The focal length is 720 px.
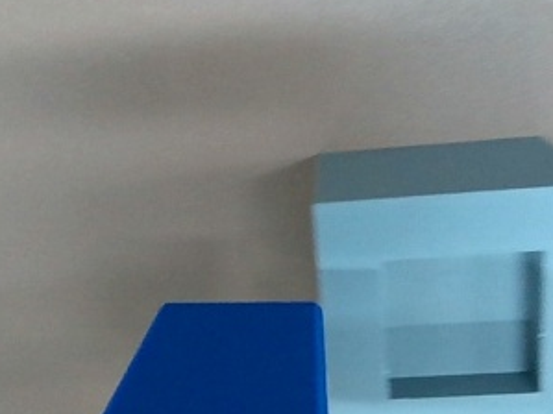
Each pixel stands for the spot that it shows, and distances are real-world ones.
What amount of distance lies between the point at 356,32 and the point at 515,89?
6.7 centimetres

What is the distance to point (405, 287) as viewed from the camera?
238 millimetres

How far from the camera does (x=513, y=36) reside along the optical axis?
11.05 inches

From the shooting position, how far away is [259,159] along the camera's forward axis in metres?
0.300

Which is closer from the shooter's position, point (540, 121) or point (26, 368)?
point (540, 121)

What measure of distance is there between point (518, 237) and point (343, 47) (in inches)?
4.28

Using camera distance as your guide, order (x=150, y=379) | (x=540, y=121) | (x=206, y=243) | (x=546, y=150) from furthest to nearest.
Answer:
(x=206, y=243) > (x=540, y=121) > (x=546, y=150) > (x=150, y=379)

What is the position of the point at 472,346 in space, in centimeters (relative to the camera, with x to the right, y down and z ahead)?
(6.7, 4.8, 24.3)

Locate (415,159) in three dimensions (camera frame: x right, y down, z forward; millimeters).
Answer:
(52, -17, 270)

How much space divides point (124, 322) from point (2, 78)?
4.66 inches

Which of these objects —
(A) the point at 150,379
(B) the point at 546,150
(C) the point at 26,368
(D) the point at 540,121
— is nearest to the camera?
(A) the point at 150,379

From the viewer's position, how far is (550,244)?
0.726 feet

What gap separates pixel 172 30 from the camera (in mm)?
288

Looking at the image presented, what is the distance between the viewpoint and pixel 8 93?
299 mm

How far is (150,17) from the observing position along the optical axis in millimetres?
288

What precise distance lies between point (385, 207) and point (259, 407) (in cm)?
9.8

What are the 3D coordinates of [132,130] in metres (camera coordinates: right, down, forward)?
(-0.060, -0.032, 0.300)

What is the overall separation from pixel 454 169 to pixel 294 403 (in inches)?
5.32

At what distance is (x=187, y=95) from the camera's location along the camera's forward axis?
0.295m

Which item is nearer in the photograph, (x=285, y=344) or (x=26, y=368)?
(x=285, y=344)

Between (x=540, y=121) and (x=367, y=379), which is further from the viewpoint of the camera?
(x=540, y=121)

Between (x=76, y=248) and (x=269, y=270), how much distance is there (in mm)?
86

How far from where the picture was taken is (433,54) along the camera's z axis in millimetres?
284
